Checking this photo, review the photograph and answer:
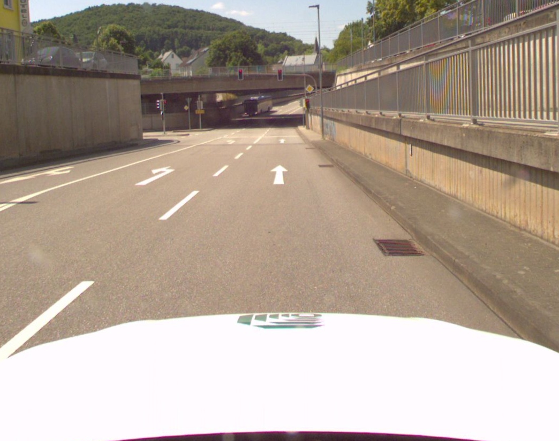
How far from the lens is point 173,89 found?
6441 centimetres

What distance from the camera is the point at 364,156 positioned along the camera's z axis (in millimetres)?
16998

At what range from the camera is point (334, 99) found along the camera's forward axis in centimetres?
2735

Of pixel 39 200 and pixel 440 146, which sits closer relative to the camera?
pixel 440 146

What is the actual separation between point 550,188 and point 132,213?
239 inches

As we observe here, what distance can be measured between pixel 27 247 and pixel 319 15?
1073 inches

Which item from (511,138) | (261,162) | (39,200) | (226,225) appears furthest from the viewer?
(261,162)

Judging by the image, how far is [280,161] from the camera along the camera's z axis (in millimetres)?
17887

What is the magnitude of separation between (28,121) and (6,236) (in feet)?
48.3

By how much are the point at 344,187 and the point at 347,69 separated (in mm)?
38778

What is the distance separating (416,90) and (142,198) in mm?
5925

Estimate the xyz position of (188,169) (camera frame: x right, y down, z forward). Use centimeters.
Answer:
(-276, -155, 1566)

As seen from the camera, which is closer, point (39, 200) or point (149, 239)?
point (149, 239)

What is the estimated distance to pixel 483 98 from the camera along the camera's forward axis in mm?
7024

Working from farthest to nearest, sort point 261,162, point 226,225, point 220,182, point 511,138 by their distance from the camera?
1. point 261,162
2. point 220,182
3. point 226,225
4. point 511,138

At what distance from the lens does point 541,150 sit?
5270 mm

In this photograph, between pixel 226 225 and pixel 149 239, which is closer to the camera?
pixel 149 239

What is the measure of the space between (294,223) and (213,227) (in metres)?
1.14

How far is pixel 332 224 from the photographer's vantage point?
750 centimetres

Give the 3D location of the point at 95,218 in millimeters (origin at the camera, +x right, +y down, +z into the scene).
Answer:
(-2812, -50, 8024)

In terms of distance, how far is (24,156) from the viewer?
19.5 metres

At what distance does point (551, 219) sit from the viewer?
547 cm

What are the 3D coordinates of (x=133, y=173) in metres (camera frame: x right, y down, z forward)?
(-4.12, -1.33, 14.66)
